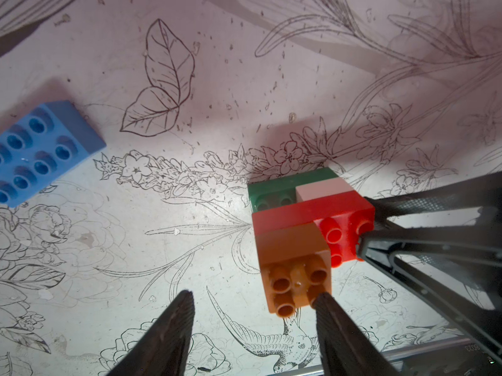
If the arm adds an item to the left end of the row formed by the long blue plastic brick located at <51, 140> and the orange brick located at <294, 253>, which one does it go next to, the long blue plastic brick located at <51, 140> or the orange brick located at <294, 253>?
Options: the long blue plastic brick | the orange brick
the long blue plastic brick
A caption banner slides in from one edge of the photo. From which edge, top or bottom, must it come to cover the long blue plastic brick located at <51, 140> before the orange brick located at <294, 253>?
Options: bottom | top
top
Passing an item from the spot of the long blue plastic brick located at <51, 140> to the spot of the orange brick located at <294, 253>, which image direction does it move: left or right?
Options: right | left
right
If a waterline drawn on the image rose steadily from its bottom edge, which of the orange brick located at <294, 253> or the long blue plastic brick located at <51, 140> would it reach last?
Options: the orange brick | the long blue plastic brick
the long blue plastic brick
